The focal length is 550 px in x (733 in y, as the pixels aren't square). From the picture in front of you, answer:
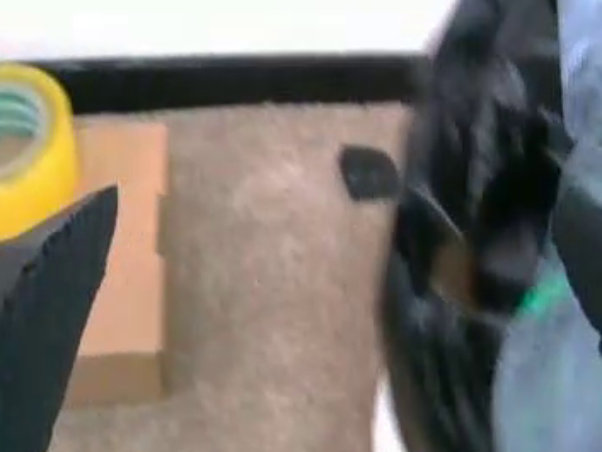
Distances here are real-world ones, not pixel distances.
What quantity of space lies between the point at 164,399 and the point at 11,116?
0.228 meters

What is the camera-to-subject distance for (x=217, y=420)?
0.449 metres

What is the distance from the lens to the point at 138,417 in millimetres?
443

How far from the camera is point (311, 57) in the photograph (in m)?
0.603

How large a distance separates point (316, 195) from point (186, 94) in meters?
0.167

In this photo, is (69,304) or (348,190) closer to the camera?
(69,304)

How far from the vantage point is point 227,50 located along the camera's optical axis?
22.97 inches

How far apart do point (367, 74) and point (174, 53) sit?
21.4 cm

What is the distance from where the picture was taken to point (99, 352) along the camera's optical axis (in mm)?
402

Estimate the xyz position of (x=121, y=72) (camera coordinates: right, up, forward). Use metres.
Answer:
(-0.187, 0.121, 0.575)

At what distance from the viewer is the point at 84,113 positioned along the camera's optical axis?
58.9 centimetres

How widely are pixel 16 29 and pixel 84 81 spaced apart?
7.3 centimetres

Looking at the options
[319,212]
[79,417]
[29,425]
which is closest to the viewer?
[29,425]

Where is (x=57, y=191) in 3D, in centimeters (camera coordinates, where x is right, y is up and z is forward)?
(-19.7, 2.1, 44.3)

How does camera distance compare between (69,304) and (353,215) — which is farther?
(353,215)

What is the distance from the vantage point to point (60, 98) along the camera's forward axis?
0.460 metres

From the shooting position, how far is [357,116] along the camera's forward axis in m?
0.633

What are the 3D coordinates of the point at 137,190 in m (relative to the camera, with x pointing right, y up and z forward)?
(-0.140, 0.023, 0.475)

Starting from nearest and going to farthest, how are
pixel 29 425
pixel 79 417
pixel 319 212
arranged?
1. pixel 29 425
2. pixel 79 417
3. pixel 319 212

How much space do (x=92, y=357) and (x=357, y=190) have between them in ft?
0.960

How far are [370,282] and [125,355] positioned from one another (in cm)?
23.3

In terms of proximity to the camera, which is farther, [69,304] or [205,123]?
[205,123]

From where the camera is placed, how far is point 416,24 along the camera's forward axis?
0.603 metres
